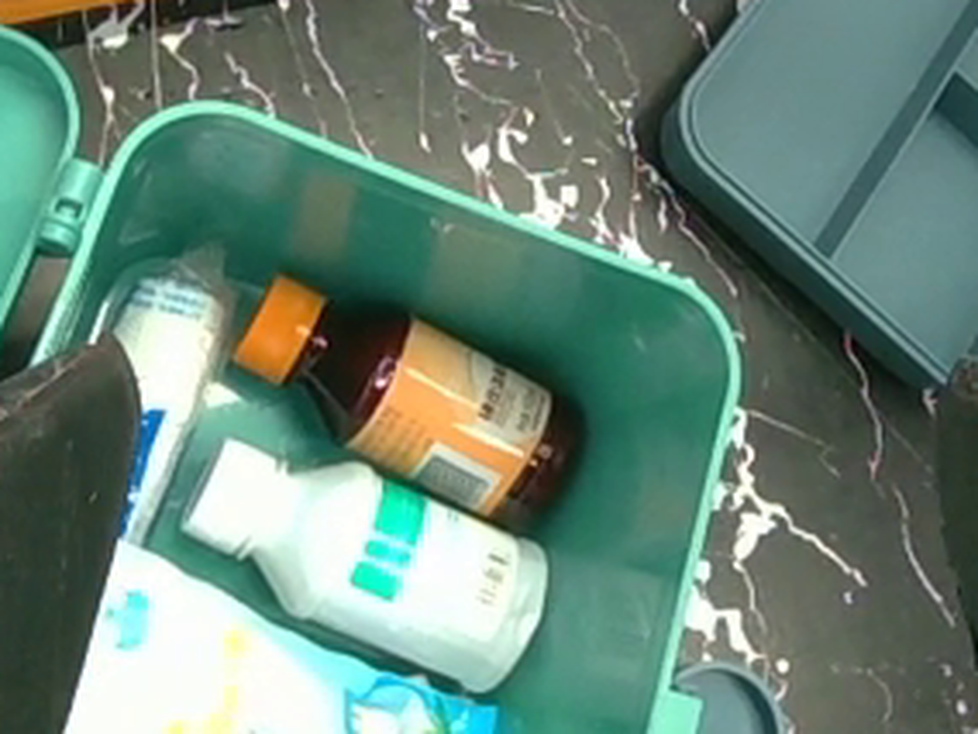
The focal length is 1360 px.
Question: If you kept only the pixel columns with index above width / 2, would the lid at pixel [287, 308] still be visible?
a. no
b. yes
Answer: a. no

Question: A person stands in front of the camera, facing it. Which of their hands, left or right, is nearer to the lid?
a. right
b. left
Answer: a. right

Question: Suppose the photo is turned upside down. Does the lid end up nearer the bottom than the white bottle at pixel [356, 549]?
a. no
b. yes
Answer: b. yes

